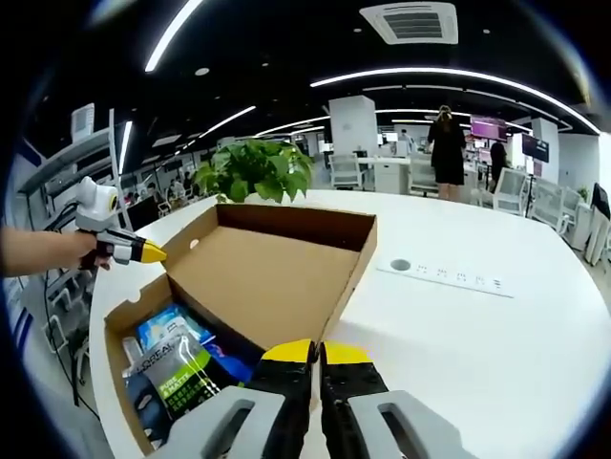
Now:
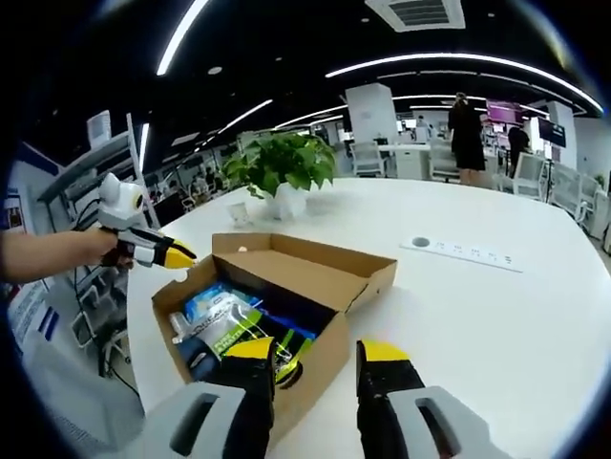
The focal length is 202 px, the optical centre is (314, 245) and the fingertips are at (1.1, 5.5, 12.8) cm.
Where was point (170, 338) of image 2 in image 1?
[121, 369]
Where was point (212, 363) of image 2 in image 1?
[157, 409]
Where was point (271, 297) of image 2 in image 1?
[223, 333]
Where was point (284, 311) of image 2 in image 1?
[236, 352]
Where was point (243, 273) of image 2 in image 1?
[194, 300]
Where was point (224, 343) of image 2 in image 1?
[170, 387]
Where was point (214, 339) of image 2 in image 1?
[160, 381]
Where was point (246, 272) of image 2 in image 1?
[196, 301]
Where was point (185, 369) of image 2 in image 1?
[132, 411]
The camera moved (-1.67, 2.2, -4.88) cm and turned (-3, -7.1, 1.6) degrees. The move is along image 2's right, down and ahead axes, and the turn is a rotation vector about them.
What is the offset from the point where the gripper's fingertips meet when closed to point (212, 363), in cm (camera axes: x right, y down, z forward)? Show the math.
Same point in image 1: (157, 409)
Lens distortion: too large to triangulate
Estimated depth ~ 16.6 cm
Right of the camera ~ -10.8 cm
Down from the camera ~ 12.4 cm
From the fingertips = (right, down, depth) - fingertips = (-10.8, 12.4, 16.6) - (1.1, 5.5, 12.8) = (-11.9, 6.9, 3.8) cm
Is that point where the fingertips would close? no
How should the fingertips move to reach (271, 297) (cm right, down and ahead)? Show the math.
Same point in image 1: (223, 333)
Lens distortion: too large to triangulate
Estimated depth ~ 25.7 cm
Right of the camera ~ -5.7 cm
Down from the camera ~ 6.9 cm
From the fingertips = (right, down, depth) - fingertips = (-5.7, 6.9, 25.7) - (1.1, 5.5, 12.8) = (-6.8, 1.4, 12.9) cm
Is that point where the fingertips would close? no
